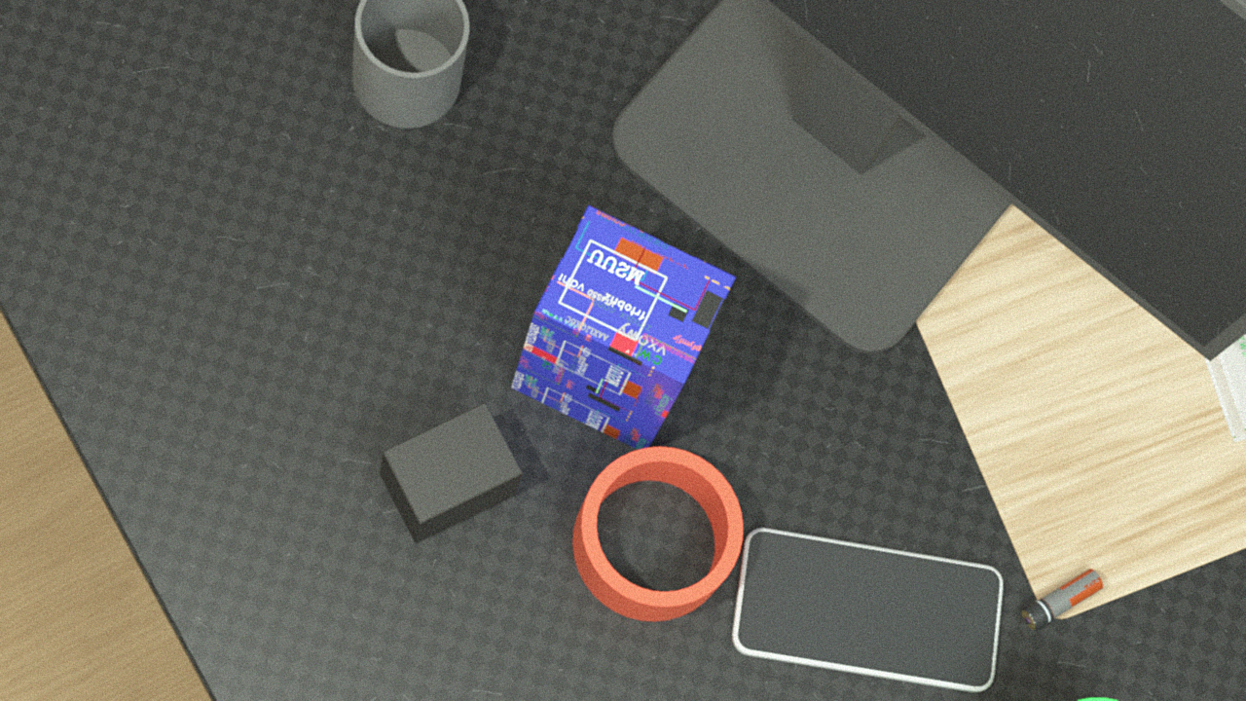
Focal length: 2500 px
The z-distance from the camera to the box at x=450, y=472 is 1.41 m.
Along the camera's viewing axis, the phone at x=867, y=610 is 1.46 m out.
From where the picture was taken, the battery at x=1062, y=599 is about 1.47 m away.
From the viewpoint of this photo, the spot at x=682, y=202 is 1.52 m away.
